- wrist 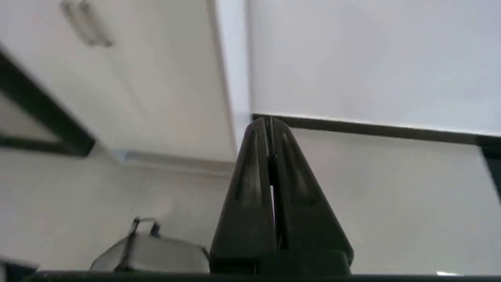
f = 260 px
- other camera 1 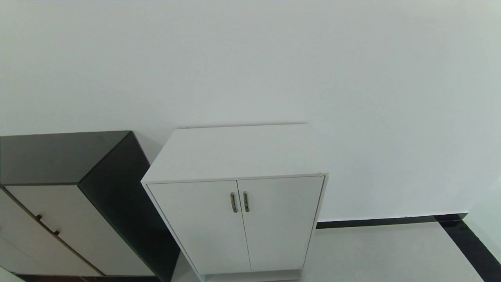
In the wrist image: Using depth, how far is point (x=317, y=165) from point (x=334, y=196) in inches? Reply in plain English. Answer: It's about 6 inches.
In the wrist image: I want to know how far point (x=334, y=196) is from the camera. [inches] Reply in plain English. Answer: 41 inches from the camera.
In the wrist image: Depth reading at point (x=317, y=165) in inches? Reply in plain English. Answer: Somewhere near 43 inches.
